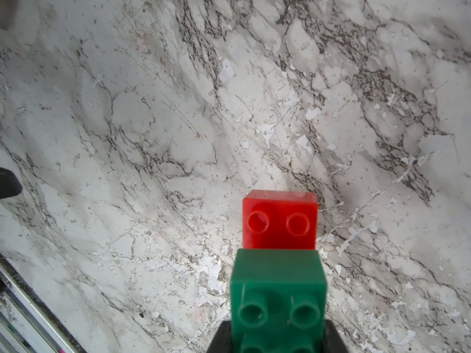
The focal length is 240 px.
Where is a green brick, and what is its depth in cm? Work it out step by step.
Pixel: (279, 284)
Edges: (231, 331), (323, 331)
Span in pixels = 323 - 231 = 92 px
True span: about 2.8 cm
Distance from the camera = focal length * true span / span in pixels = 240 * 2.8 / 92 = 7.3 cm
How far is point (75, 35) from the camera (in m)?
0.213
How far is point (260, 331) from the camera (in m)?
0.073
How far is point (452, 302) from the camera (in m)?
0.217
